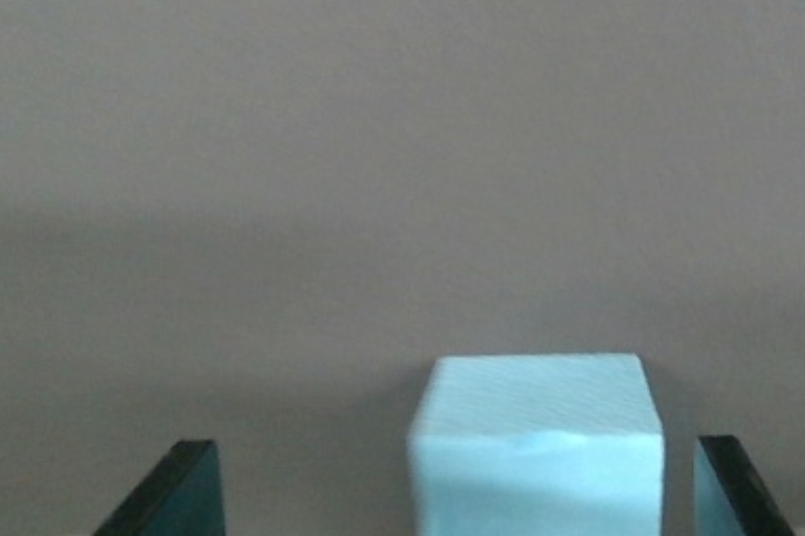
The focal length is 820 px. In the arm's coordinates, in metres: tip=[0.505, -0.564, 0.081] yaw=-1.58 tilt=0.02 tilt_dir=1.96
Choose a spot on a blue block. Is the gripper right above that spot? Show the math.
Blue block: at (528, 509)
Going straight down, the gripper lands at: (476, 412)
Offset right in the picture ≈ 0.013 m
Offset up in the picture ≈ -0.021 m
Picture right, in the arm's axes = (cos(yaw), sin(yaw)) = (cos(-1.58), sin(-1.58)) = (-0.009, -1.000)
Picture up, in the arm's axes = (-sin(yaw), cos(yaw)) = (1.000, -0.009)
Move = offset right * picture right + offset up * picture up = 0.013 * (-0.009, -1.000) + (-0.021) * (1.000, -0.009) = (-0.021, -0.013) m
New position = tip + move = (0.505, -0.564) + (-0.021, -0.013) = (0.484, -0.577) m
Length of the move = sqrt((-0.021)^2 + (-0.013)^2) = 0.025 m
Lined up (within 0.02 m)? 0.025 >= 0.02, so no
